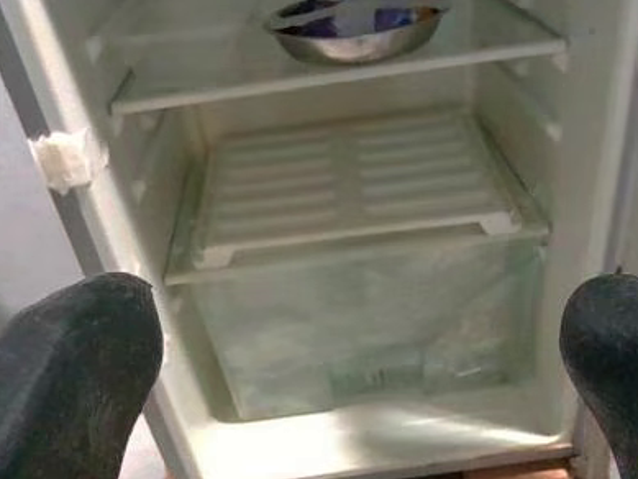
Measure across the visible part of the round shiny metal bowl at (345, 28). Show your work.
Real size ≈ 14.6 cm
Opposite edges: (277, 41), (448, 9)
Apparent size = sqrt((448 - 277)^2 + (41 - 9)^2) = 174 px
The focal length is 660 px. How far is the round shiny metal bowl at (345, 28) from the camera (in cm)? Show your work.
Depth = focal length * real size / apparent size = 660 * 14.6 / 174 = 55.4 cm
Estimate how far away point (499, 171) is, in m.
0.708
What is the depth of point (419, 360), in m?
0.756
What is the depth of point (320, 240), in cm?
65.2
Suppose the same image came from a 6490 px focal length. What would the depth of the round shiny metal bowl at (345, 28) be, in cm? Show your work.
Depth = focal length * real size / apparent size = 6490 * 14.6 / 174 = 544.6 cm
